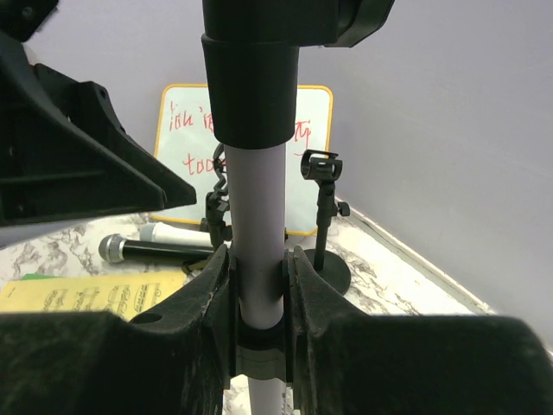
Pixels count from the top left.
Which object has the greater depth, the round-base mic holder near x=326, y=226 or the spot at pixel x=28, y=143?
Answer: the round-base mic holder near x=326, y=226
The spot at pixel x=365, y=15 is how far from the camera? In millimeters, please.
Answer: 85 mm
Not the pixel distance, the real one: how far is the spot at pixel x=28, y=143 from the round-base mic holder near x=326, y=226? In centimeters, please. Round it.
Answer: 39 cm
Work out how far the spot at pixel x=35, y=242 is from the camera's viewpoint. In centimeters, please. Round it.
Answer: 65 cm
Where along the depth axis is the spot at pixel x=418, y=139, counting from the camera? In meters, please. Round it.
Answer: 0.55 m
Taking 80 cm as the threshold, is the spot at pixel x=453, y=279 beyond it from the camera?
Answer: nope
